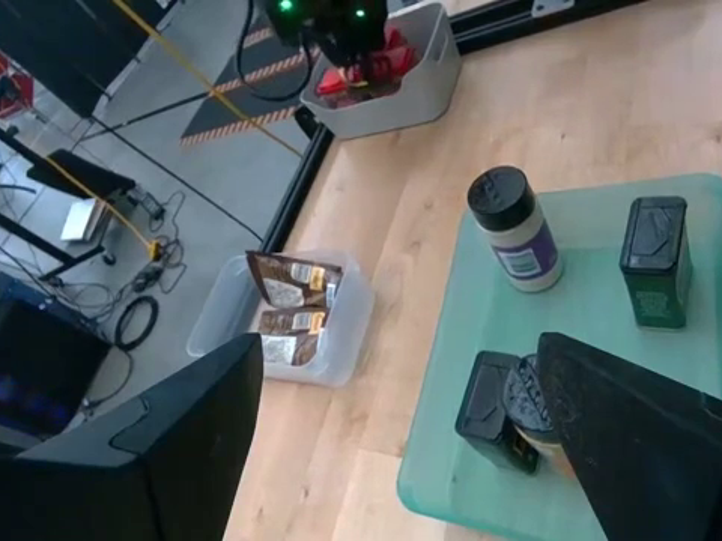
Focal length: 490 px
### Look at the dark jar: is the dark block @ column 656, row 259 to its left or its right in the photo?
right

### Is the gripper's fingertip position past the dark lid after moving 0.53 m forward? Return a boolean.
true

### Which way along the image's horizontal axis does the dark block @ column 656, row 259 need to go to meet the dark lid? Reply with left or right.
left

### Moving forward 0.2 m, would the gripper's fingertips stop short of the dark jar? Return a boolean.
false

### Would the fingertips overshoot the level of the dark block @ column 656, row 259 were the gripper moved 0.08 m forward along its axis? Return a boolean.
false

